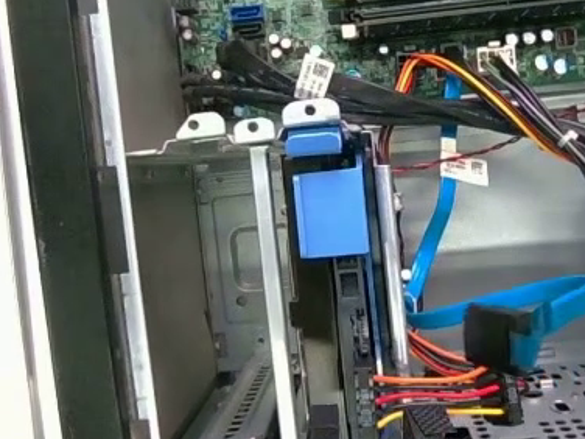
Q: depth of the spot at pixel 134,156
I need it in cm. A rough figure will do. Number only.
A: 20
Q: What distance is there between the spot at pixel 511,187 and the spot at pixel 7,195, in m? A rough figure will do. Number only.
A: 0.29
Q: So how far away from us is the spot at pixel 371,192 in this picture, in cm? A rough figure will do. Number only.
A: 20
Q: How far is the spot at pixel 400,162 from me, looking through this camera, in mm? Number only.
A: 344
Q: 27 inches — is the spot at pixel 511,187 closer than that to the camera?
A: yes
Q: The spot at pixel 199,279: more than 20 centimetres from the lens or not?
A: yes
